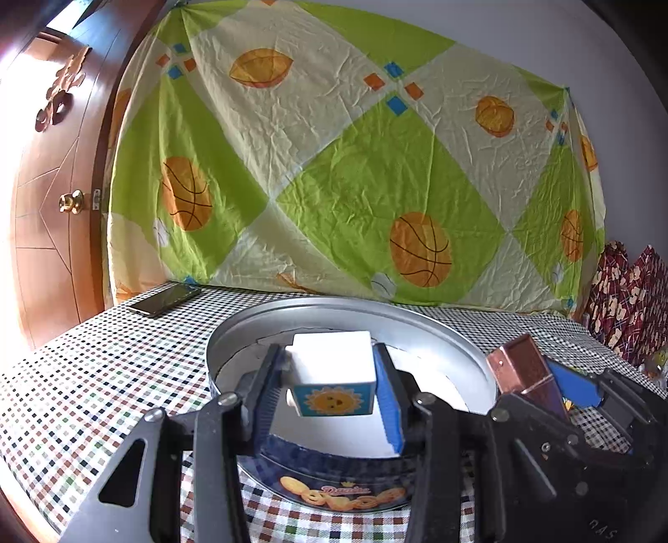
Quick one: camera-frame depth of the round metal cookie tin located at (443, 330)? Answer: 11.2 in
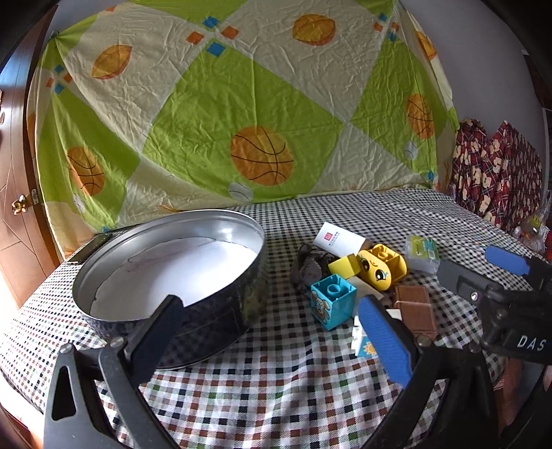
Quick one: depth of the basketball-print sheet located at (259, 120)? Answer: 17.8 in
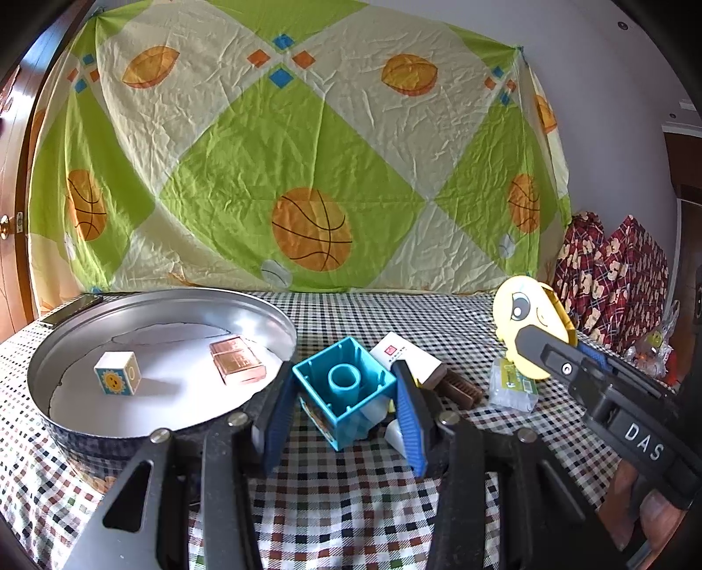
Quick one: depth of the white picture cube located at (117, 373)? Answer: 6.8 in
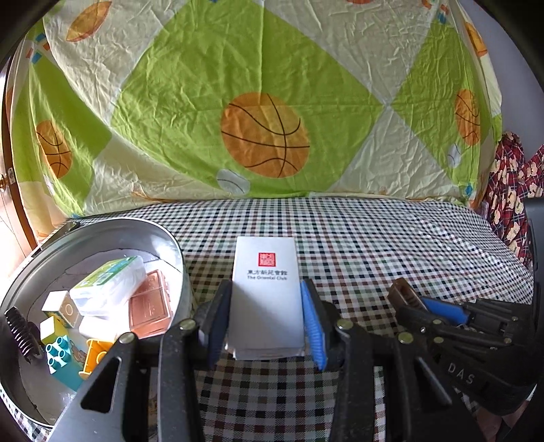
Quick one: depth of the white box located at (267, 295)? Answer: 4.4 in
